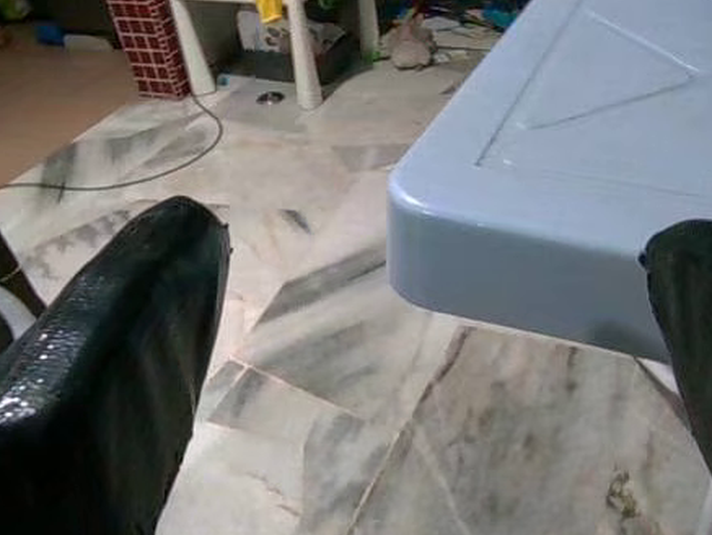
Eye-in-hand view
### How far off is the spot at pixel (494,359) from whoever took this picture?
roughly 117.8 centimetres

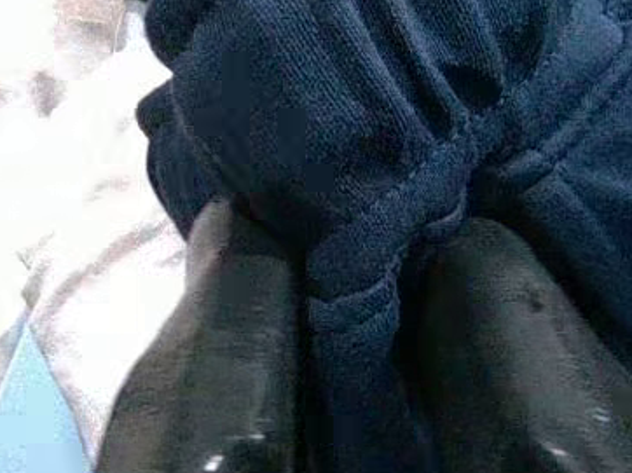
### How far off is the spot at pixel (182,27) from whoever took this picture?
roughly 7.8 centimetres

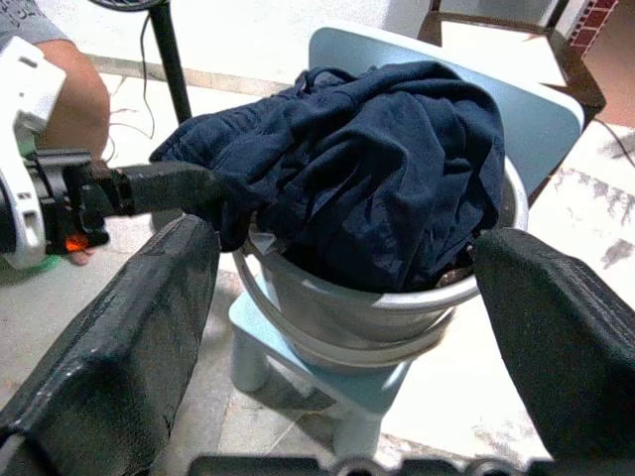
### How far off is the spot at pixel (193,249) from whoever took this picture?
roughly 8.4 centimetres

